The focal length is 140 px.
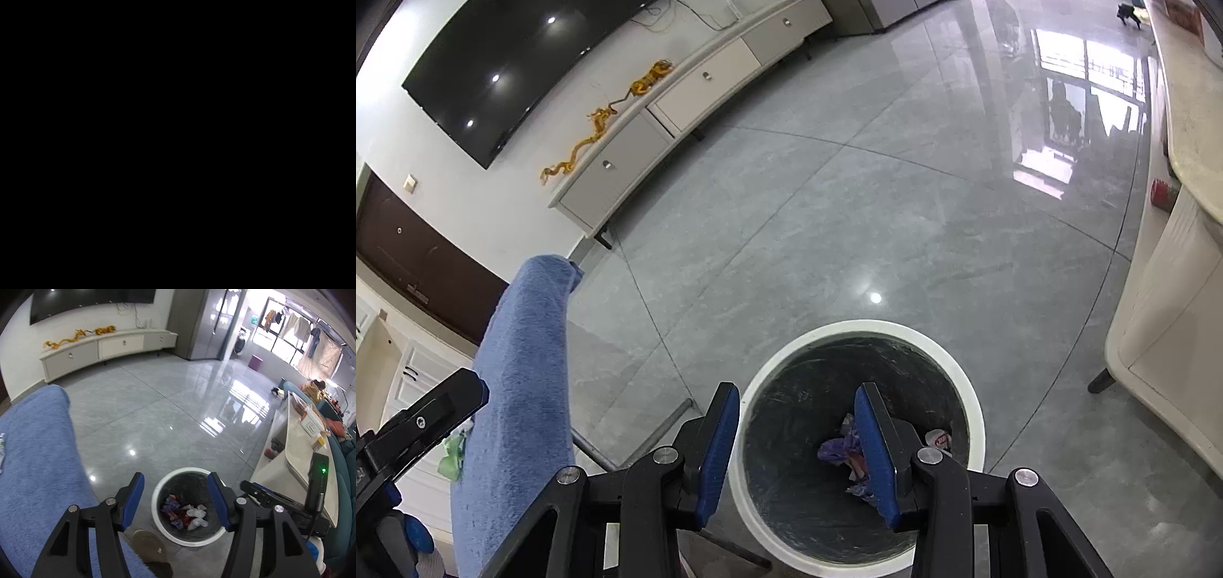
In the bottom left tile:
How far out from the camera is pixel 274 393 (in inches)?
77.21

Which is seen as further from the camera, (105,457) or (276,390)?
(276,390)

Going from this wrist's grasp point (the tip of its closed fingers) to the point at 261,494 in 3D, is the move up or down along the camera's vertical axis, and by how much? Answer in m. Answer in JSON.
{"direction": "down", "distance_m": 0.044}

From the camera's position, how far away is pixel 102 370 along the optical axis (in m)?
1.223

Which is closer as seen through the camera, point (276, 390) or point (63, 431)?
point (63, 431)

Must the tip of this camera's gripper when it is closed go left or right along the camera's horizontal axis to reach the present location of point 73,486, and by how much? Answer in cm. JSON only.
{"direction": "left", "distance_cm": 13.7}

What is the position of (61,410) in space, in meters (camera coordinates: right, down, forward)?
(-0.253, -0.062, 0.217)

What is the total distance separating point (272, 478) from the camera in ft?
1.400

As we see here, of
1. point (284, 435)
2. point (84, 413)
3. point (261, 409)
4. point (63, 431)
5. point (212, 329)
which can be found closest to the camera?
point (63, 431)

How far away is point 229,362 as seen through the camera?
240.4cm

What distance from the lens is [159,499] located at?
0.386m

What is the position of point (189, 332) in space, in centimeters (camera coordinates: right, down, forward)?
(18.3, -149.0, 148.1)

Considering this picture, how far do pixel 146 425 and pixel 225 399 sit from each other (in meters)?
0.874

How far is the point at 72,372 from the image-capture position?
44.87 inches

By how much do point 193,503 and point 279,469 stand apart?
0.370 metres

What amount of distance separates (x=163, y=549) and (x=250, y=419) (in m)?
1.250

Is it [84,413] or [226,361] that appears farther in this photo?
[226,361]

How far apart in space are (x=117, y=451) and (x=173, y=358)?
1670mm

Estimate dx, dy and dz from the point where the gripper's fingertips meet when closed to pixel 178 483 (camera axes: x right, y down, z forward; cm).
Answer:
(1.0, 12.3, 33.3)

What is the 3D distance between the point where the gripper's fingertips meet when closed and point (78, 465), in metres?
0.161

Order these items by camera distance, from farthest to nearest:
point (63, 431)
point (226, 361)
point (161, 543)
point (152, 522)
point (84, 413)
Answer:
point (226, 361), point (84, 413), point (152, 522), point (161, 543), point (63, 431)

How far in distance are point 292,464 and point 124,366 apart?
5.603 ft

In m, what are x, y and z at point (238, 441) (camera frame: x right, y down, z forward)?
(0.449, 0.024, 0.926)

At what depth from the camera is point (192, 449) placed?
0.803 metres

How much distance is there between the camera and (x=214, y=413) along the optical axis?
1.082m

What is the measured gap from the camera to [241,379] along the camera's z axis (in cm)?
188.7

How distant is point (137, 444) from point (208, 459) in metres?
0.418
